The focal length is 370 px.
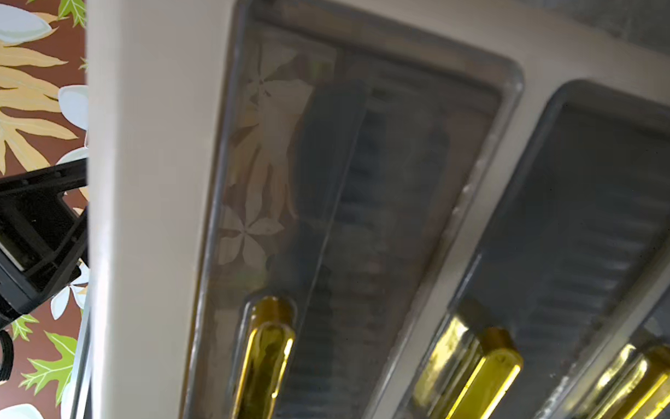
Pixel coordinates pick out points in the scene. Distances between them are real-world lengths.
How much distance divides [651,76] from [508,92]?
0.04 metres

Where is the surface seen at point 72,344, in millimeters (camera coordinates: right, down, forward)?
(-440, 210, 559)

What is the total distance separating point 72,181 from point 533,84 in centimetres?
21.9

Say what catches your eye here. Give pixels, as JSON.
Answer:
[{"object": "top drawer", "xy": [370, 188]}]

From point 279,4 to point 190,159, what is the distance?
1.42 inches

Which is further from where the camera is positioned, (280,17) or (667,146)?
(667,146)

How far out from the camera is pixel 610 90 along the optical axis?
10.6 centimetres

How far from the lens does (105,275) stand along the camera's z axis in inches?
3.23

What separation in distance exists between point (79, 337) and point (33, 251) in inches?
18.68

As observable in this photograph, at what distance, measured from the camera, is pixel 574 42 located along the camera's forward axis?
3.93 inches

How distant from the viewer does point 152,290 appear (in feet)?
0.28

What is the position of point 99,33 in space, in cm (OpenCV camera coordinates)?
(-4.8, -3.3, 7.2)

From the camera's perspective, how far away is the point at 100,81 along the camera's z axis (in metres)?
0.07

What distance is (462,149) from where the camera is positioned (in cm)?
10.4

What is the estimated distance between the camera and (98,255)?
0.08 metres

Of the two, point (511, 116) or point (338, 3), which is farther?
point (511, 116)

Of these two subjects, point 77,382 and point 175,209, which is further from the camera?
point 77,382

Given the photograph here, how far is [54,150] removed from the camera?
22.91 inches
